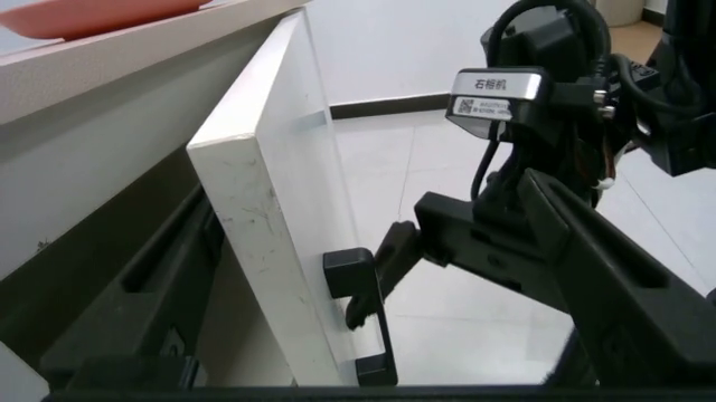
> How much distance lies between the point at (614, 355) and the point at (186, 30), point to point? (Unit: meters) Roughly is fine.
Estimated: 0.27 m.
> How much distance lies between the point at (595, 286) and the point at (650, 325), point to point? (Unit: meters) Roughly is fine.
Estimated: 0.02 m.
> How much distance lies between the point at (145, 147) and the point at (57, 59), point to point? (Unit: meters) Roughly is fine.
Estimated: 0.11 m.
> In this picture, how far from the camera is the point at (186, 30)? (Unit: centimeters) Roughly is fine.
Around 23 cm.
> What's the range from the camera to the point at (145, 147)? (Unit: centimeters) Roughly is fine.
The point at (145, 147) sits about 26 cm away.
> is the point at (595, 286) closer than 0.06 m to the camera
Nope.
